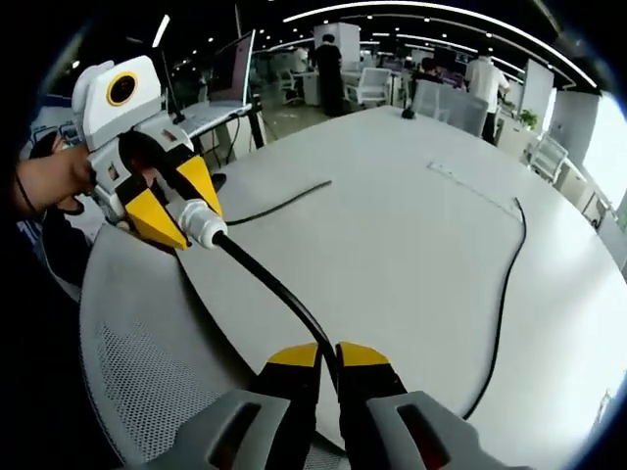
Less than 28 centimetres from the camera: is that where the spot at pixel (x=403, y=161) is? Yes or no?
No.

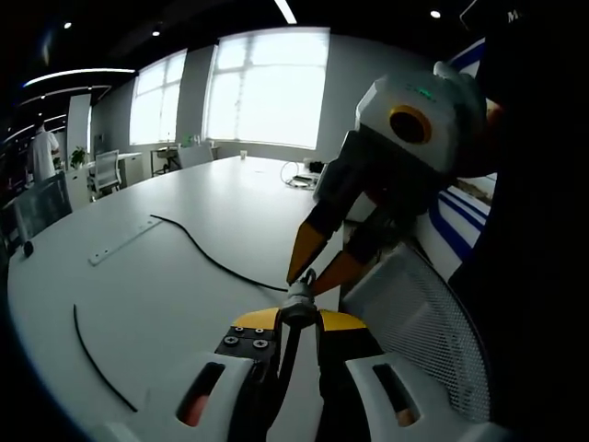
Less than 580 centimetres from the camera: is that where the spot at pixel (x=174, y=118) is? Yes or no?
Yes.

